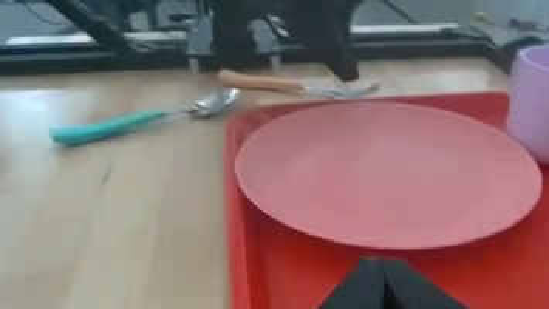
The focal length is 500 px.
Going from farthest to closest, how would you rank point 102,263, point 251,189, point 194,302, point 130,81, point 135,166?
point 130,81 → point 135,166 → point 251,189 → point 102,263 → point 194,302

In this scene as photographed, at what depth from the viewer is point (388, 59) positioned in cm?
71.4

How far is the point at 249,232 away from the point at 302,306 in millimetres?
73

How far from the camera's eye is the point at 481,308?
0.915 feet

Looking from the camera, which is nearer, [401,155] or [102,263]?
[102,263]

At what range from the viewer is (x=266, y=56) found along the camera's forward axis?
0.695 m

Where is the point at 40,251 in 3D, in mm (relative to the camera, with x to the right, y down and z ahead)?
(-157, 67, 354)

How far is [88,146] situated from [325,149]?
22.5cm

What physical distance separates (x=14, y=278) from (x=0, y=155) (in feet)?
0.648

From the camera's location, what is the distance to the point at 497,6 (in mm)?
4085

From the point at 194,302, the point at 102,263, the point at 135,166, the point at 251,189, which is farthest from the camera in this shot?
the point at 135,166

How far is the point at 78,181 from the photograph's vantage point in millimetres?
439

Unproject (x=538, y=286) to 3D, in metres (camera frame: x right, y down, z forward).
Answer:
(0.167, 0.083, 0.292)

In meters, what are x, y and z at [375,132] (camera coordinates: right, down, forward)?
(0.098, -0.021, 0.481)

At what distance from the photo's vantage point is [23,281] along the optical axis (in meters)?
0.326

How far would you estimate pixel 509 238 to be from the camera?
0.338 meters

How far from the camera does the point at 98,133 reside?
50.5cm

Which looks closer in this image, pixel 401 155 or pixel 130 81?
pixel 401 155

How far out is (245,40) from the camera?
68.6 cm

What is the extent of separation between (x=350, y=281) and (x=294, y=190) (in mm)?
310

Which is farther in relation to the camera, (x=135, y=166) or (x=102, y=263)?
(x=135, y=166)

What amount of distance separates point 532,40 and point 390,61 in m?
0.197

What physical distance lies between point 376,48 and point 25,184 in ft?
1.583
